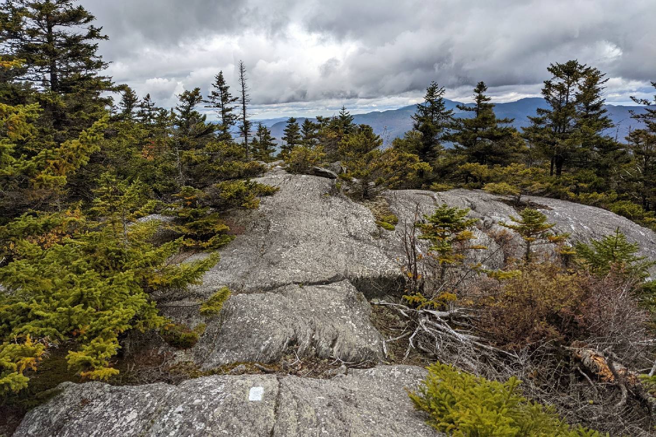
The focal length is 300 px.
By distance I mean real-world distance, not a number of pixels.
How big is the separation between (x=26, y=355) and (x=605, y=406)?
9672mm

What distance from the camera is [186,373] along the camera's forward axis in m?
5.88

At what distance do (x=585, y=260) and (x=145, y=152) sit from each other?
2562cm

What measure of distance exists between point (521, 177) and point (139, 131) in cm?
2780

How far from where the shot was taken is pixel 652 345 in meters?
6.42

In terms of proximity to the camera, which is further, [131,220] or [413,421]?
[131,220]

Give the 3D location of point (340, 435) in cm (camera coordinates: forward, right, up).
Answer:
(427, 17, -314)

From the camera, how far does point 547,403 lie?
528 centimetres

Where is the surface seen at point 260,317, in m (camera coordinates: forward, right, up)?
(7.27, -1.67, -2.45)

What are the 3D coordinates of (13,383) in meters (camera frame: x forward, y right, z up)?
(3.59, -3.83, -2.01)

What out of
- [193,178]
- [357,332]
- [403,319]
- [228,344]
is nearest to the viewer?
[228,344]

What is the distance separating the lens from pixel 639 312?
21.9 ft

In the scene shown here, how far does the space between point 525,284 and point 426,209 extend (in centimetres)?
879

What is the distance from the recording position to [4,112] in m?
4.64

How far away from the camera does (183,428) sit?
4.11 metres

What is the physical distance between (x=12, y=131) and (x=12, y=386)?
388 centimetres

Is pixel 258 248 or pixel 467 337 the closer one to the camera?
pixel 467 337

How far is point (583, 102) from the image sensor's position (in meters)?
24.1

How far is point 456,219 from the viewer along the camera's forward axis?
28.4ft

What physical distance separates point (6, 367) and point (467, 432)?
20.1 ft

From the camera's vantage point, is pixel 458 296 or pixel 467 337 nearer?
pixel 467 337

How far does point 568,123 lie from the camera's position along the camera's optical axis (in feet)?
78.9

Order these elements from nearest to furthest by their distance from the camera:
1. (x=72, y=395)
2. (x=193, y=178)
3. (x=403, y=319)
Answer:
(x=72, y=395)
(x=403, y=319)
(x=193, y=178)
